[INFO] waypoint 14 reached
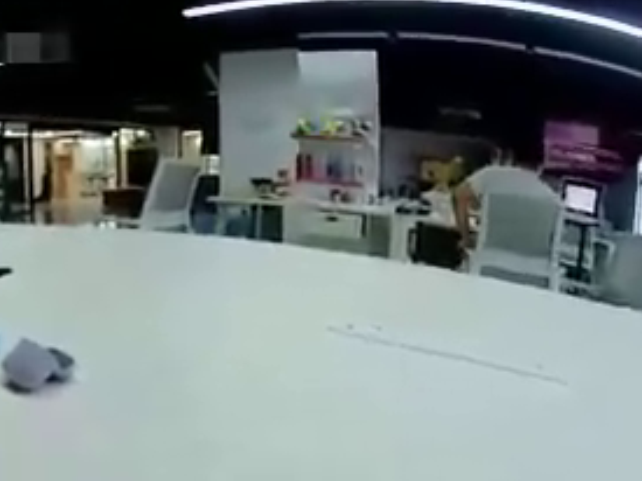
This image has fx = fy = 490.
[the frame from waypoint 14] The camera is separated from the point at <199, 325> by 53.3 centimeters.
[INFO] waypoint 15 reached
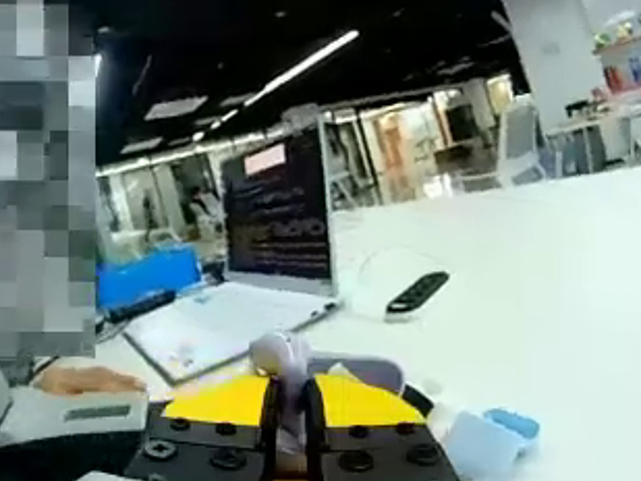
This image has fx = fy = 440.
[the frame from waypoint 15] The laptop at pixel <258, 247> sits 75.5 centimeters from the camera.
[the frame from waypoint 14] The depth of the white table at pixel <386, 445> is 32.6 centimeters.
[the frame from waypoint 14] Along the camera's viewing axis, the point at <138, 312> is 56.3 centimeters out.
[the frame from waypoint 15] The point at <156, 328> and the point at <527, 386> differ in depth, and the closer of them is the point at <527, 386>.
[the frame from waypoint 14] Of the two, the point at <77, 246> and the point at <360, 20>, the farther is the point at <360, 20>.
